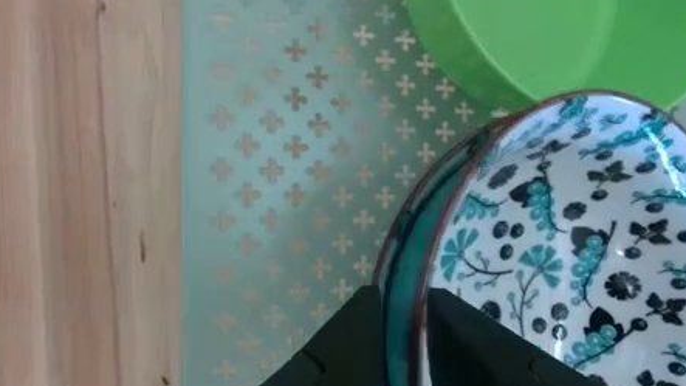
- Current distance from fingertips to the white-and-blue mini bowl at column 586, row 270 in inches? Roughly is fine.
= 3
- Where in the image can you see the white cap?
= white cap not found
